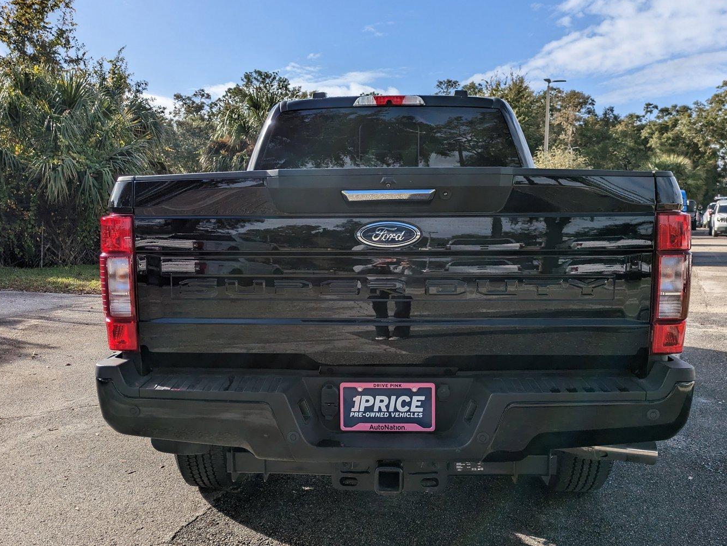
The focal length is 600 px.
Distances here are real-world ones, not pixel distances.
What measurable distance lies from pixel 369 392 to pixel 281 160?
6.69 ft

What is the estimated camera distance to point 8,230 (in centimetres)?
1288

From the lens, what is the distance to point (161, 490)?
10.7ft

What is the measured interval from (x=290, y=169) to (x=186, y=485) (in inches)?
79.4

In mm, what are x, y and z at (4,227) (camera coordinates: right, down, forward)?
(-7719, -976, 12837)

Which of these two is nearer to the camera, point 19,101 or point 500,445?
point 500,445

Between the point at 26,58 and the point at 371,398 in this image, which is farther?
the point at 26,58

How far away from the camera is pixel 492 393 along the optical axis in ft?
7.45

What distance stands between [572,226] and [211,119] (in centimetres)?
4878

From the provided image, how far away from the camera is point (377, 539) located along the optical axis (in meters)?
2.79

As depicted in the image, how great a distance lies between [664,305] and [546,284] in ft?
1.53

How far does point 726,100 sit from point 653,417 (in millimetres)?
66494

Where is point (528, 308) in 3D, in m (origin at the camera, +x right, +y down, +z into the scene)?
(0.64, 0.14, 2.36)

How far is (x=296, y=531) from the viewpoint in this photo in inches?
112

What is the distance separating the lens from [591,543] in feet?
9.10

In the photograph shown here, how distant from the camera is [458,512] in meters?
3.07

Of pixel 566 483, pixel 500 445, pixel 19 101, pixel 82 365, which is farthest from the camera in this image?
pixel 19 101

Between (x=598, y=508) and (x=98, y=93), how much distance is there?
14.3 metres

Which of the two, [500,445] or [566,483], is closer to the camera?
[500,445]

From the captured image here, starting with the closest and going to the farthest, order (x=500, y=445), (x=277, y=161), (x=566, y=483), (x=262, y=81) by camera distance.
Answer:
(x=500, y=445)
(x=566, y=483)
(x=277, y=161)
(x=262, y=81)

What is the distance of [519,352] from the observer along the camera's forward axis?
2401mm

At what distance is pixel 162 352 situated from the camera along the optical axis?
8.08 feet

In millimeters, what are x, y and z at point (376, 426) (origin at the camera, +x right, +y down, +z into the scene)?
(52, 607, 2363)
